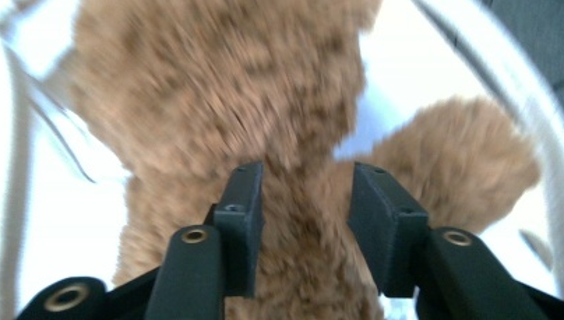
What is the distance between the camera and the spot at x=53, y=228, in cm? Depth: 28.3 centimetres.
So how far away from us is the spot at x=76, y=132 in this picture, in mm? Its depth is about 309 millimetres.
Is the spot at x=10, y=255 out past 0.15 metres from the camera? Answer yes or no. yes
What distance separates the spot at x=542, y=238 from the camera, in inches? Estimated at 10.9 inches.
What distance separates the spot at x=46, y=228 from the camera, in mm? Roughly 284 millimetres from the viewpoint.
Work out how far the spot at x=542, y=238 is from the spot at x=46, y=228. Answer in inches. About 18.1 inches, straight-line.
